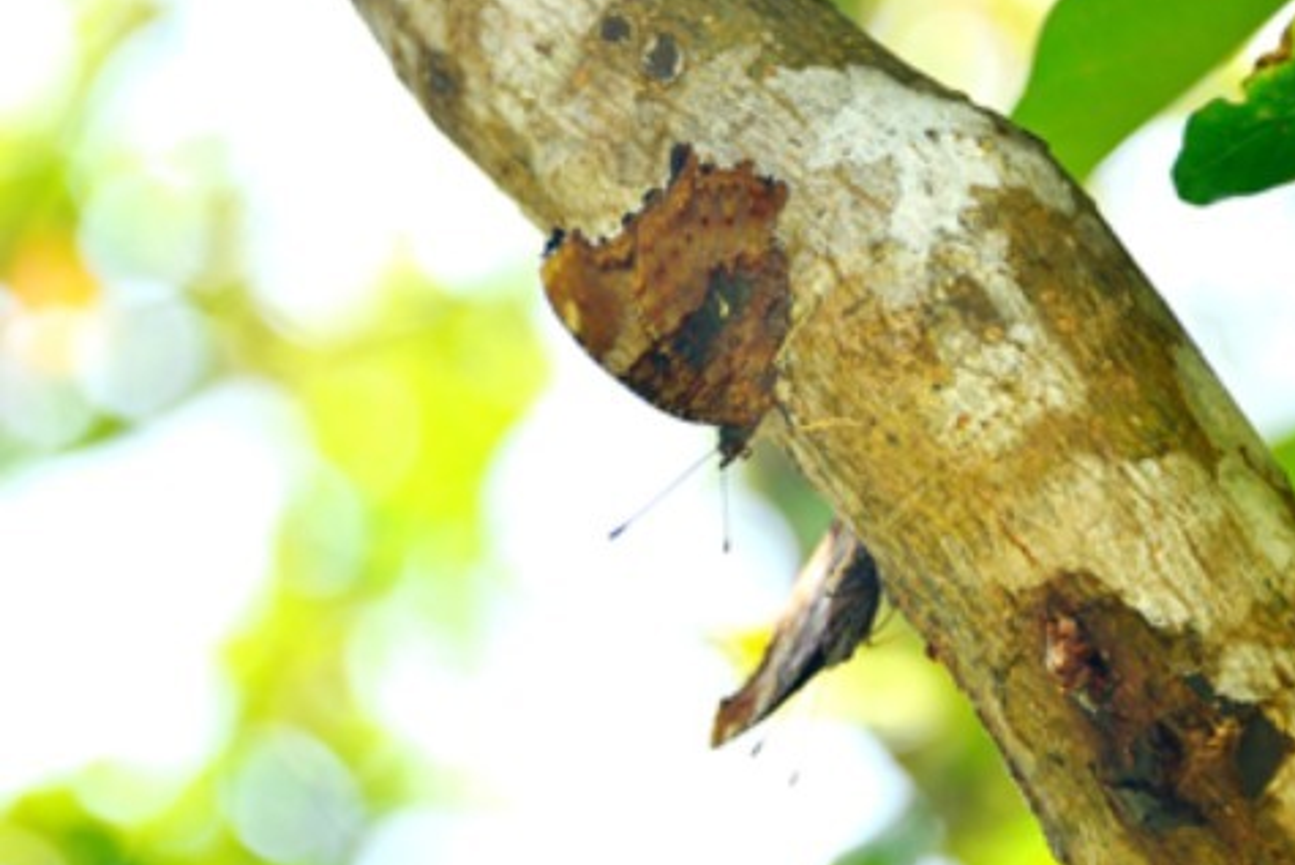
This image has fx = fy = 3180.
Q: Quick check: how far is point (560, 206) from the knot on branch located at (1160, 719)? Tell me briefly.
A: My estimate is 118 millimeters.
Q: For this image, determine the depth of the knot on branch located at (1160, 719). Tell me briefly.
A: About 409 millimeters.
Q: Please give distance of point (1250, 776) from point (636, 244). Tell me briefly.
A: They're about 111 millimeters apart.
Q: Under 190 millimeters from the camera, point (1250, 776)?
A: No
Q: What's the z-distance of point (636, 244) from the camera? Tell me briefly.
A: Around 438 millimeters.
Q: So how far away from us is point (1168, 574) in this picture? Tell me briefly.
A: 413 millimeters from the camera.
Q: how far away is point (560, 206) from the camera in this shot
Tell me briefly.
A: 460 millimeters.
